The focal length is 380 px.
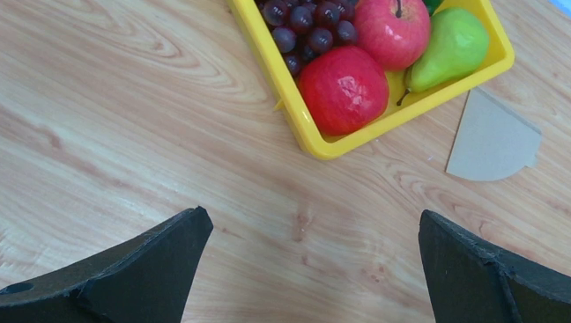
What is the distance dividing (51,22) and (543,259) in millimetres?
544

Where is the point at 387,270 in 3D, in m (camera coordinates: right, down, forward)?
(0.099, 0.106, 0.360)

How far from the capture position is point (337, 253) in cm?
35.1

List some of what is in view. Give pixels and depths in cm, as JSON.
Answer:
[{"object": "yellow tray", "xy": [302, 129], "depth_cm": 29.9}, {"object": "coffee filter", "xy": [492, 138], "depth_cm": 42.1}]

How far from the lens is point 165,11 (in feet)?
1.149

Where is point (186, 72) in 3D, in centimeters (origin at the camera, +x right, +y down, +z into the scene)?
(-8.7, -7.8, 34.5)

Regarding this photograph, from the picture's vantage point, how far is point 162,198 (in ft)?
1.052

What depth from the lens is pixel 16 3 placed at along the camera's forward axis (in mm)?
320

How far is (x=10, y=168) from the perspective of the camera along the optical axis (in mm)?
297

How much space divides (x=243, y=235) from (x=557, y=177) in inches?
15.22

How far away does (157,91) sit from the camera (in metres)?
0.336

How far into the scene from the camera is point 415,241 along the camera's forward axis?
37.4 centimetres

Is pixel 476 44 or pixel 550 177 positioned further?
pixel 550 177

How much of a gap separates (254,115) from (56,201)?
171 mm

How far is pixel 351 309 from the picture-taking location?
344mm

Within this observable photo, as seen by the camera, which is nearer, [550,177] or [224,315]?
[224,315]

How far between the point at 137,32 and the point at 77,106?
8.1 cm

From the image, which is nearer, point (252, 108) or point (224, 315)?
point (224, 315)
